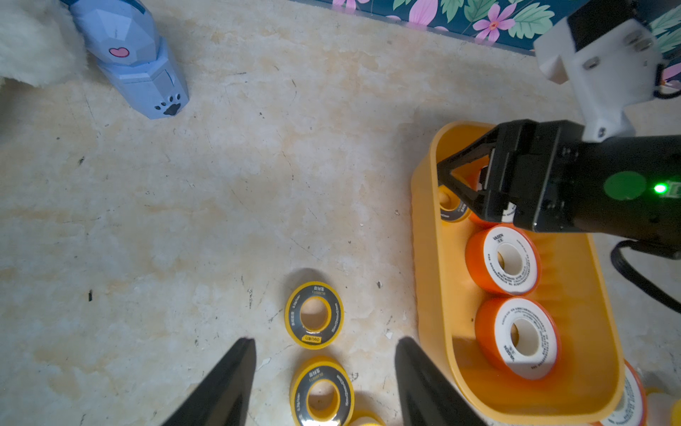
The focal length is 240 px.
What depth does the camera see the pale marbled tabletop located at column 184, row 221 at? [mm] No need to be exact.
237 mm
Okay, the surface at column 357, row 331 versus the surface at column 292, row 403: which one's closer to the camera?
the surface at column 292, row 403
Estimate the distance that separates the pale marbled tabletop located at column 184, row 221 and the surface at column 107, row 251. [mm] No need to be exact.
68 mm
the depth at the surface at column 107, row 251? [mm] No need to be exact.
219 mm
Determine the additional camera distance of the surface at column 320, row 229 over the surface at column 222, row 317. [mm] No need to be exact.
38 mm
